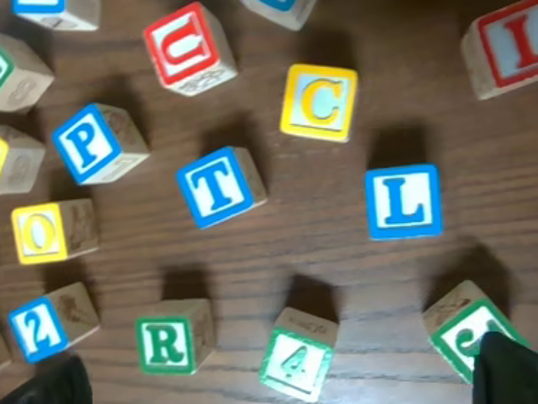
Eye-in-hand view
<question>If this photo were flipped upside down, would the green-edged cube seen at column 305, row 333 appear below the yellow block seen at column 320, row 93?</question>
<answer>no</answer>
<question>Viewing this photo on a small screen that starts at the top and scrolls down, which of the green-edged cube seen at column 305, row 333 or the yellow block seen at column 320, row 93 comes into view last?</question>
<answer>the green-edged cube</answer>
